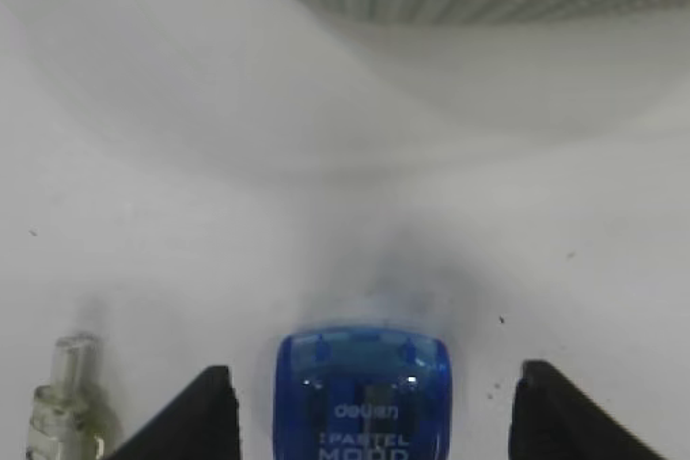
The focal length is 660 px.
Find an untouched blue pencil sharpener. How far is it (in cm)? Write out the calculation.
Pixel: (361, 429)
Endpoints: (273, 430), (450, 430)
Size in the image = 450 - 273 = 177 px
Real size ≈ 3.6 cm
Depth = focal length × real size / size in the image = 660 × 3.6 / 177 = 13.4 cm
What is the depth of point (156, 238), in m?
0.148
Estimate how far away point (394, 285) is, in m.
0.151
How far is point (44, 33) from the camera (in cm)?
14.5
